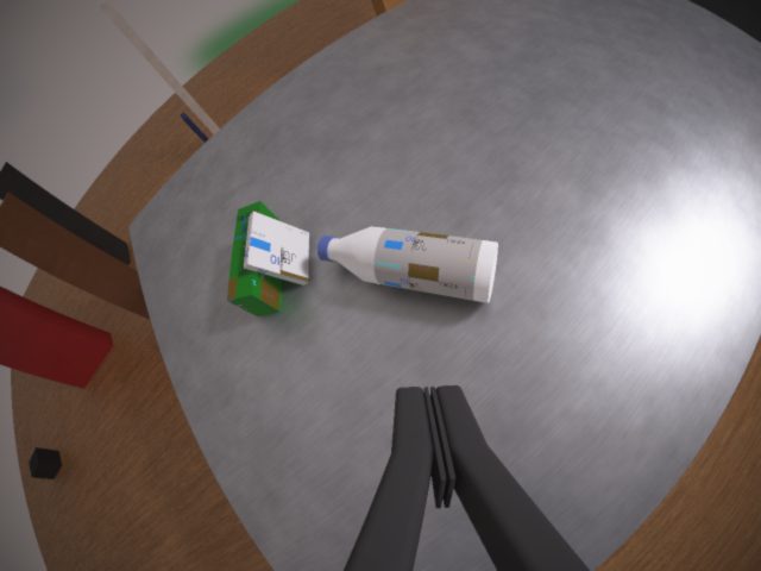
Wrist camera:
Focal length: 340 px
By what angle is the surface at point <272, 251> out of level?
62°
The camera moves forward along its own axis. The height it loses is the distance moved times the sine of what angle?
62°
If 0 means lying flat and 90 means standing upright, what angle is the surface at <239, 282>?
0°
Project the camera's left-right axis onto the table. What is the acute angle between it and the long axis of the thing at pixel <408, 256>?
17°
